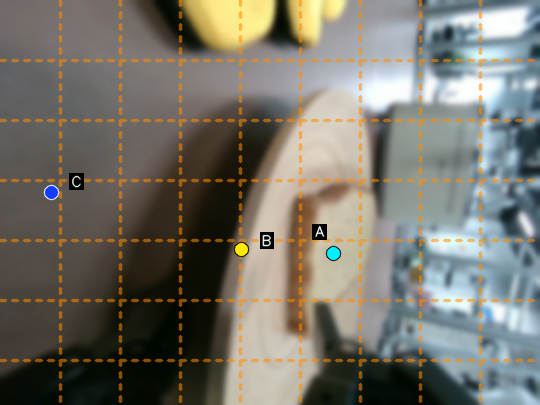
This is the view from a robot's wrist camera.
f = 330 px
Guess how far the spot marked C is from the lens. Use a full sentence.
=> The distance from the camera to the spot marked C comes out to 0.102 meters.
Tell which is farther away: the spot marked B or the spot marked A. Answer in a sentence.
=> Of the spot marked B and the spot marked A, the more remote from the camera is the spot marked A.
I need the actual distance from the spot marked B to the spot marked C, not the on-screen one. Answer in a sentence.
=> The estimated distance from the spot marked C to the spot marked B is 0.067 meters.
